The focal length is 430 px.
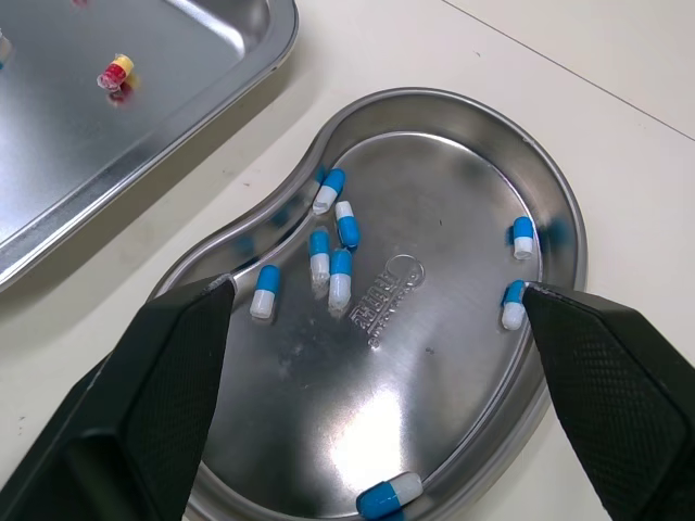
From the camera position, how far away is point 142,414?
0.06 m

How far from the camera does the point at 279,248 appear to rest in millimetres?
161

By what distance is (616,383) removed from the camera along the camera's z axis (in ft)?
0.22

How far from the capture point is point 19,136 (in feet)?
0.58

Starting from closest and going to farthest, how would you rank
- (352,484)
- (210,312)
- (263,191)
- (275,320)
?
1. (210,312)
2. (352,484)
3. (275,320)
4. (263,191)

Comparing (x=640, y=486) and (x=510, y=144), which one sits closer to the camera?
(x=640, y=486)

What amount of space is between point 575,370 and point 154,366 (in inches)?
2.89

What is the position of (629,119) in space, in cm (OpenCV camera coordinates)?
(15.3, -7.7, 22.6)

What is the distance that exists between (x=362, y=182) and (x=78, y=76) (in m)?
0.14

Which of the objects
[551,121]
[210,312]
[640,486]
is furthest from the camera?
[551,121]

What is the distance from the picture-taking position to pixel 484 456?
13.0cm

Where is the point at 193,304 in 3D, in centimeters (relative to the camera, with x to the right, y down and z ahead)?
(-2.8, 0.8, 7.6)

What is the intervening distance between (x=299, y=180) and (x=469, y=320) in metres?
0.09

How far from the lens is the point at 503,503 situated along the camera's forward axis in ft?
0.45

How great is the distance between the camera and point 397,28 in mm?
236

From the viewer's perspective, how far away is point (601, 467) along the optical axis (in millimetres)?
71

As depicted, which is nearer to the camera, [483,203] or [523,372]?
[523,372]

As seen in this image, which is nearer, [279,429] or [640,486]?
[640,486]

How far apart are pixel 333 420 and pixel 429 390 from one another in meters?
0.04

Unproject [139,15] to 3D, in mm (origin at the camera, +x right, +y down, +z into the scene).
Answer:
(-108, -129, 218)

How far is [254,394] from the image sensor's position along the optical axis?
141 mm
